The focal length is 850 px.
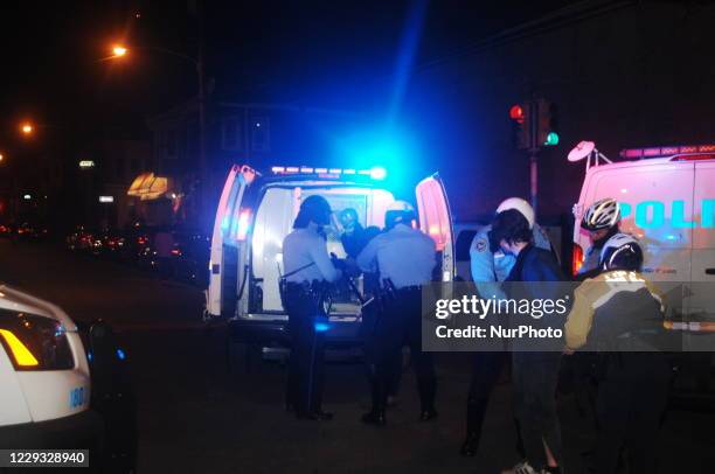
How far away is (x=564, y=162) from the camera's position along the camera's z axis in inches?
778

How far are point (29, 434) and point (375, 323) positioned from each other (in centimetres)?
382

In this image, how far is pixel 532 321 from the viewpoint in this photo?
531cm

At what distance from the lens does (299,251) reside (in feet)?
24.4

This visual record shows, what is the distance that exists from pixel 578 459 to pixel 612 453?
1817mm

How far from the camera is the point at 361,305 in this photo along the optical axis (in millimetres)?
8391

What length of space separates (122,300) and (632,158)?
1288cm

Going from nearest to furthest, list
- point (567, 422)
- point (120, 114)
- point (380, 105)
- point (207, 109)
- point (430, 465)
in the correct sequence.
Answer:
point (430, 465), point (567, 422), point (207, 109), point (380, 105), point (120, 114)

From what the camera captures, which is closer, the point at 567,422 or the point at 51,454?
the point at 51,454

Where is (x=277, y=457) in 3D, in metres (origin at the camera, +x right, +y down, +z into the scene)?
(-0.60, 1.64, 6.33)

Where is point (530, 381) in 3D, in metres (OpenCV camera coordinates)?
(1.08, 0.90, 5.30)

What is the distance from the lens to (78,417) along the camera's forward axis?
432cm

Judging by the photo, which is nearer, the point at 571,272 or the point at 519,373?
the point at 519,373

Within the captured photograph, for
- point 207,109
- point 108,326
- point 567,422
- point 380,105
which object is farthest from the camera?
point 380,105

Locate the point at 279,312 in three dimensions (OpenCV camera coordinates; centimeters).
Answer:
(-79, 76, 858)

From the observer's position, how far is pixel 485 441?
268 inches

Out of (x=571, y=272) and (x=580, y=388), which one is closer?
(x=580, y=388)

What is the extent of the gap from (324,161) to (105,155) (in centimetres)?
3157

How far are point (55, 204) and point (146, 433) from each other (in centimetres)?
6948

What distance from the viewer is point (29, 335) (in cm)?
424

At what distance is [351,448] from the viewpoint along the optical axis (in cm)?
657

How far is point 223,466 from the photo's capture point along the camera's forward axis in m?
6.09

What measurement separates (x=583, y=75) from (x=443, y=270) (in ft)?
40.4
